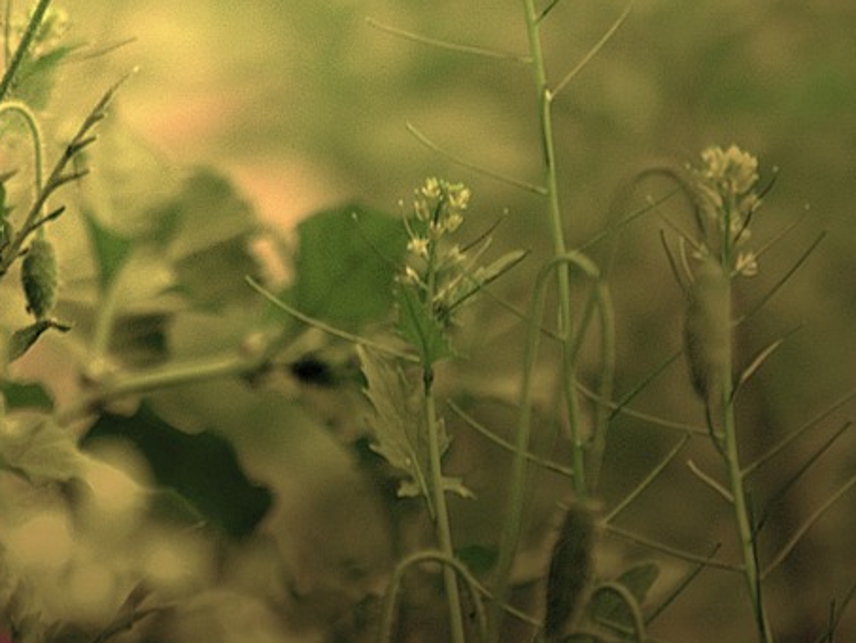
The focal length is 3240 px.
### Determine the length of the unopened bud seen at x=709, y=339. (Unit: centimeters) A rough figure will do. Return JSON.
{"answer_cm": 3}

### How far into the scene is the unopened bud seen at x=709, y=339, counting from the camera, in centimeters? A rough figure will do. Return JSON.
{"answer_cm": 51}

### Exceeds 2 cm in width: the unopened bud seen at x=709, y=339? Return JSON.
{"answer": false}

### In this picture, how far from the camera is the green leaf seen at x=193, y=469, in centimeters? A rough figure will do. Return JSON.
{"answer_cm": 68}

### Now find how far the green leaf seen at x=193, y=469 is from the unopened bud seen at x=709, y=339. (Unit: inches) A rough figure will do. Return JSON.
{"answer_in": 7}

